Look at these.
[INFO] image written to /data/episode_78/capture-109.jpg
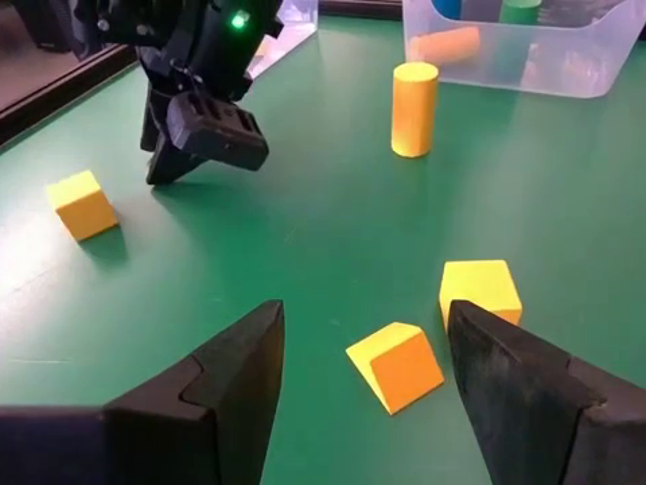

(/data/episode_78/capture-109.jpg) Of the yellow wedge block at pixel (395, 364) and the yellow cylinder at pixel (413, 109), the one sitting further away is the yellow cylinder.
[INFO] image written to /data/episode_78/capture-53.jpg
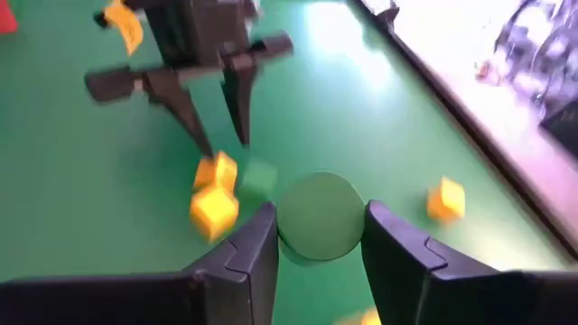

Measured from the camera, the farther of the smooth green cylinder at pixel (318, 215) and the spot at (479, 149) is the spot at (479, 149).
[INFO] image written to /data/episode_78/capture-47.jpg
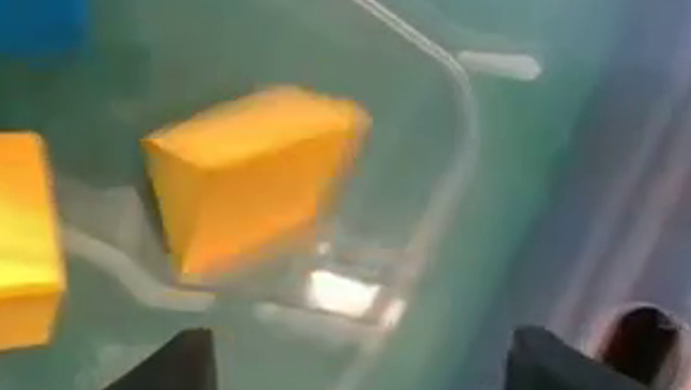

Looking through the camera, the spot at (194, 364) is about 89 mm away.
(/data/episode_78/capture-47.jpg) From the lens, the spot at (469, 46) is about 190 mm away.
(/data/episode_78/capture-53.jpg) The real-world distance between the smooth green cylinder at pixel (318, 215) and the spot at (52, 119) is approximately 315 mm.
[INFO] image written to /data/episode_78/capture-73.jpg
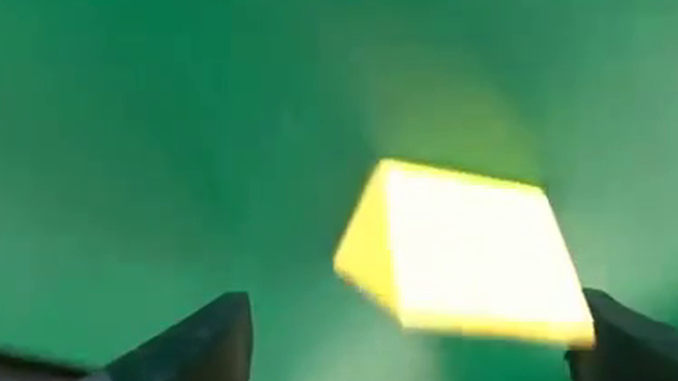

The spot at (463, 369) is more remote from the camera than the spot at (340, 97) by 71 mm.
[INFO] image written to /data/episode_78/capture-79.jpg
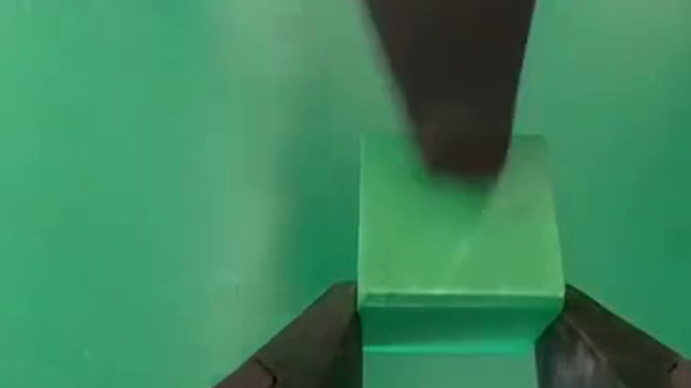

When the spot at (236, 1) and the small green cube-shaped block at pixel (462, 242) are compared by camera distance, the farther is the spot at (236, 1).
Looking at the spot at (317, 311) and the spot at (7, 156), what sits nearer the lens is the spot at (317, 311).
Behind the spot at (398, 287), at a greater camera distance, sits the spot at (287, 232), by 160 mm.
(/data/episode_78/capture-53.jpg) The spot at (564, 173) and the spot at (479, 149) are 2267 mm apart.
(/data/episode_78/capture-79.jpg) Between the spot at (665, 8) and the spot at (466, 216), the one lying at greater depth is the spot at (665, 8).
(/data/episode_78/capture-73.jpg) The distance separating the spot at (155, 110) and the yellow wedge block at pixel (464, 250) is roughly 55 mm.
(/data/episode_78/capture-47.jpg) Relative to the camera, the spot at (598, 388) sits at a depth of 84 mm.
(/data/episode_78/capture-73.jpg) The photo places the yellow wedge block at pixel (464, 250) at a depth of 95 mm.
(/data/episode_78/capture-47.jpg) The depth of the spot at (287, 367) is 183 mm.
